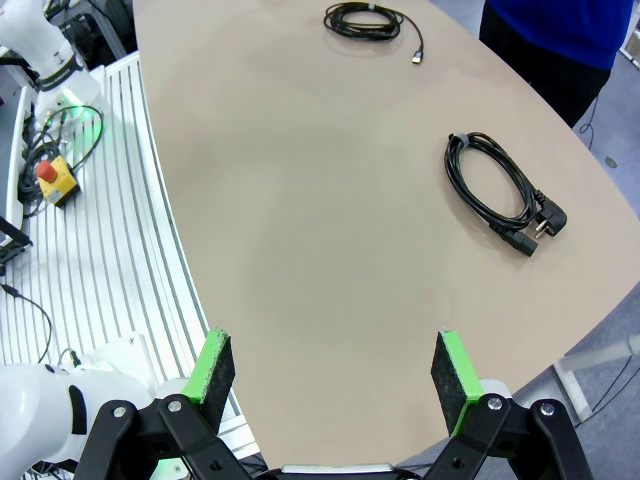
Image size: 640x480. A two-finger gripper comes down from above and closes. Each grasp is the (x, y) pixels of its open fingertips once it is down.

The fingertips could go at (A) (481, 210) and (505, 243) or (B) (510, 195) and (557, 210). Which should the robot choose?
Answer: B

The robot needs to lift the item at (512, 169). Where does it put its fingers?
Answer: [[503, 184], [526, 171]]

